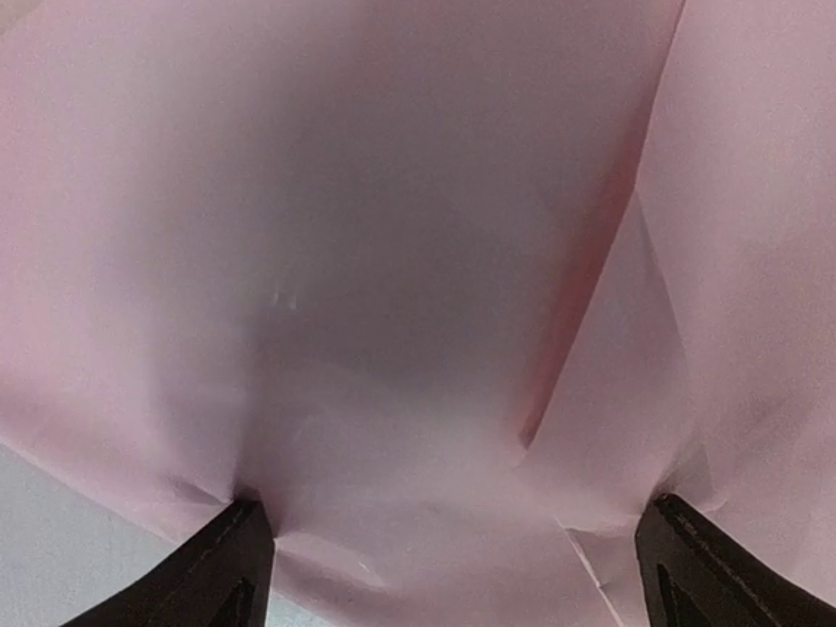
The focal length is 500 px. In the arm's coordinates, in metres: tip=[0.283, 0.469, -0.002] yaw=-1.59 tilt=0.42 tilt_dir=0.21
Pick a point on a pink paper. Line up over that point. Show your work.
Pink paper: at (517, 391)
Spot straight below the gripper: (464, 529)
Offset right in the picture ≈ 0.009 m
Offset up in the picture ≈ 0.031 m
Picture right, in the arm's axes = (cos(yaw), sin(yaw)) = (cos(-1.59), sin(-1.59)) = (-0.019, -1.000)
Picture up, in the arm's axes = (-sin(yaw), cos(yaw)) = (1.000, -0.019)
Move = offset right × picture right + offset up × picture up = 0.009 × (-0.019, -1.000) + 0.031 × (1.000, -0.019) = (0.031, -0.010) m
New position = tip + move = (0.283, 0.469) + (0.031, -0.010) = (0.314, 0.459) m
Length of the move = √(0.031² + (-0.010)²) = 0.033 m
Lined up before moving (within 0.02 m)? 0.033 ≥ 0.02, so no
